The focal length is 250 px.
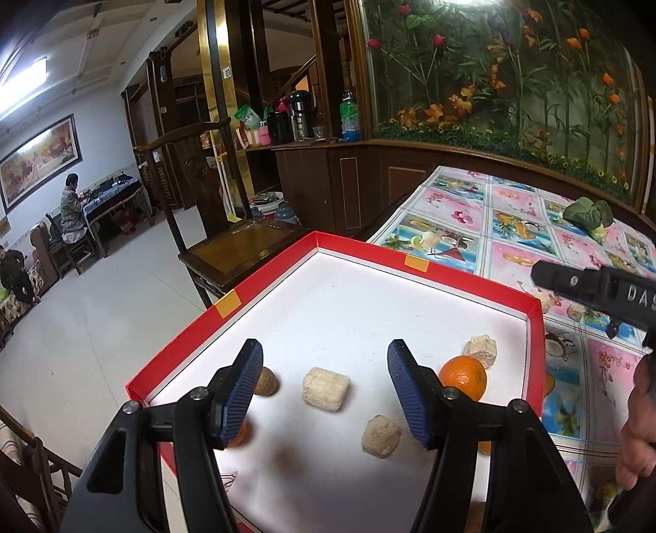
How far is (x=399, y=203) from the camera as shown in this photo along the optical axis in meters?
0.437

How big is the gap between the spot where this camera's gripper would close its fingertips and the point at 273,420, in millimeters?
73

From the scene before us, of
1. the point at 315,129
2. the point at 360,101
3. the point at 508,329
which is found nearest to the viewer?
the point at 508,329

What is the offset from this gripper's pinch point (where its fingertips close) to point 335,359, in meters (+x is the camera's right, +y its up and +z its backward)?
(0.008, -0.028, -0.056)

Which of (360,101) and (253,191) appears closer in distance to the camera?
(360,101)

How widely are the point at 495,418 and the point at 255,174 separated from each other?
7.143ft

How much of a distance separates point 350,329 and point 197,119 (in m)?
5.171

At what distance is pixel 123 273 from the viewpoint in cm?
195.0

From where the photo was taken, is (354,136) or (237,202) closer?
(354,136)

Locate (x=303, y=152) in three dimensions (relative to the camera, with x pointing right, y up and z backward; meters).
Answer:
(-0.137, 0.771, -1.426)

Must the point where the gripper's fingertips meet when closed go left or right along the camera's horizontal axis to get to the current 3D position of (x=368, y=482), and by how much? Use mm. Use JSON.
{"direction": "right", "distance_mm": 25}

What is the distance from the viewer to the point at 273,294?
25.5 centimetres

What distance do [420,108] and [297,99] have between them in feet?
2.892

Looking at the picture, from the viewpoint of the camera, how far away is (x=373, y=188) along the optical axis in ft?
4.915

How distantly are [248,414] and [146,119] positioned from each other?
4928 millimetres

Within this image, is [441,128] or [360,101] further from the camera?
[360,101]

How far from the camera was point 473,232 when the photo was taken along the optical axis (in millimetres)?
347

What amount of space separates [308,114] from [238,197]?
0.894 metres

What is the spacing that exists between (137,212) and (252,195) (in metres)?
2.485

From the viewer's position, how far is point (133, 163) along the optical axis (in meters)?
3.400

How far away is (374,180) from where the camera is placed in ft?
4.803

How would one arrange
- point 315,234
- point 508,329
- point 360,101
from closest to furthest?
point 508,329 → point 315,234 → point 360,101

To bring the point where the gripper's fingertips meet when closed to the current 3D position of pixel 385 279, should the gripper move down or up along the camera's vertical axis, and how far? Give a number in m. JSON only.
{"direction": "up", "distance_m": 0.033}

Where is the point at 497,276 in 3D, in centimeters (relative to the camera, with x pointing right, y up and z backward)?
(21.3, 0.1, -26.2)

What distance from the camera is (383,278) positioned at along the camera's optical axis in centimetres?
25.9

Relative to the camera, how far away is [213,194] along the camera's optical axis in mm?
968

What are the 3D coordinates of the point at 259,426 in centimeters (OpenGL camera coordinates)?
(-4.4, -10.0, -14.5)
